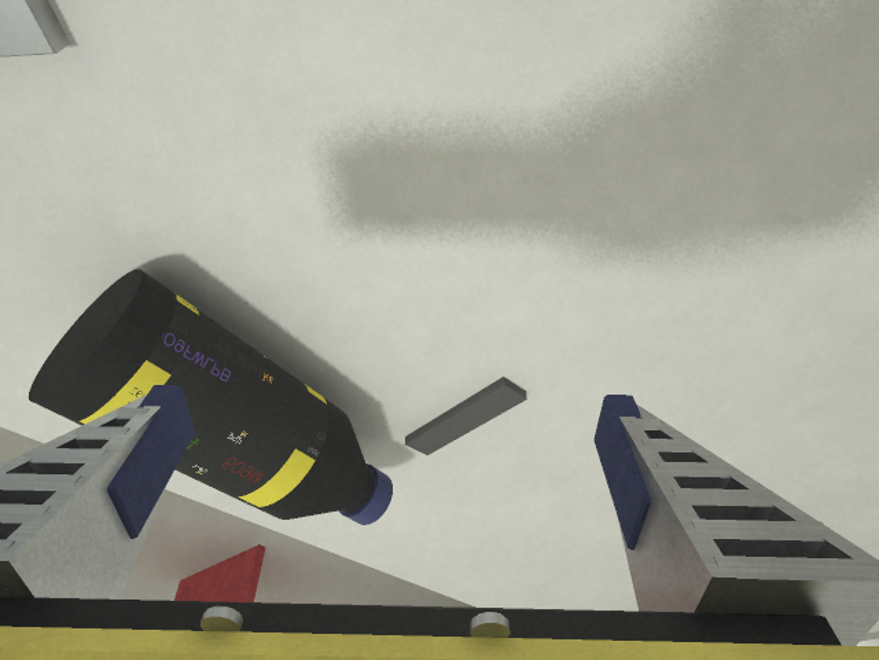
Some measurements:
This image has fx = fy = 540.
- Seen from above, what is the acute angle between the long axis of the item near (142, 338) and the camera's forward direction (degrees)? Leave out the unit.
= 34
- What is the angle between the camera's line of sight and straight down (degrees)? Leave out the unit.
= 46
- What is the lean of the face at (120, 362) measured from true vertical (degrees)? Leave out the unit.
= 42
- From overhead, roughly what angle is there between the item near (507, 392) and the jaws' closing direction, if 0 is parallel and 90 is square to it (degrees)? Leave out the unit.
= 47
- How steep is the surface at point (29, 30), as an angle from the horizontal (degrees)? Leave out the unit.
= 0
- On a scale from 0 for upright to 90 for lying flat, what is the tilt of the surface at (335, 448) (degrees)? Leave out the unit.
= 15
